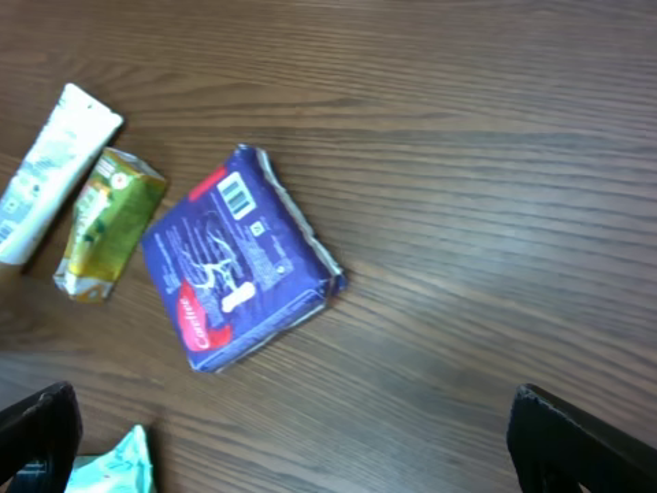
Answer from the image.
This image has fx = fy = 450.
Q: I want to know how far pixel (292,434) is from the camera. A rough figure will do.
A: 349mm.
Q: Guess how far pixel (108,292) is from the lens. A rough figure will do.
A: 412mm.
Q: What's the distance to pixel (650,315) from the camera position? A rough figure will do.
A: 287mm.
